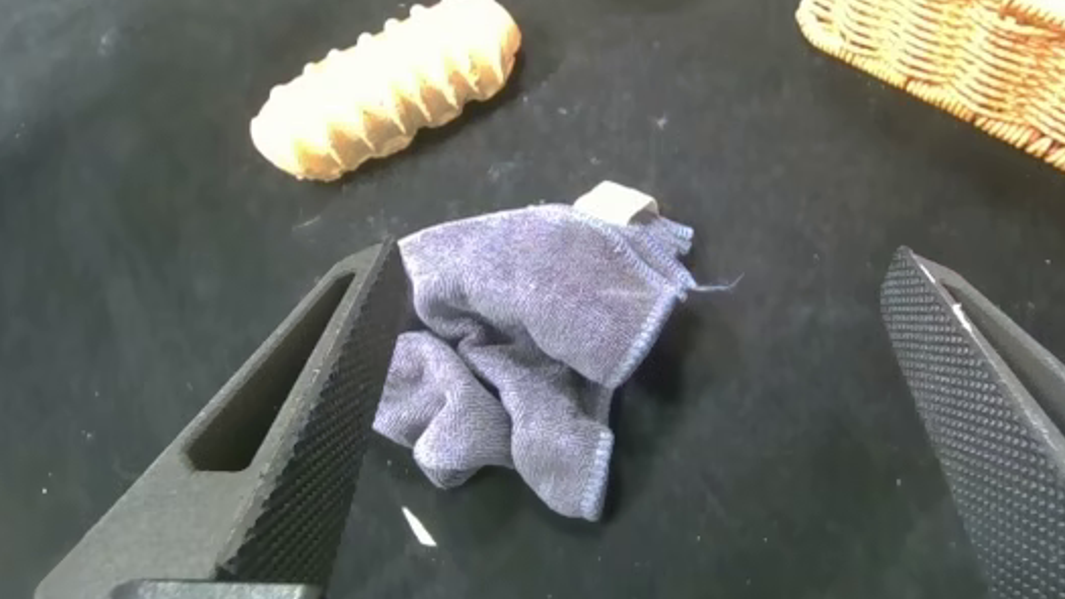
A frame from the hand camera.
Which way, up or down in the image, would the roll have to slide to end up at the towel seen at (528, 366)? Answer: down
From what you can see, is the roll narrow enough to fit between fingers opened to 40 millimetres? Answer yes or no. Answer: no
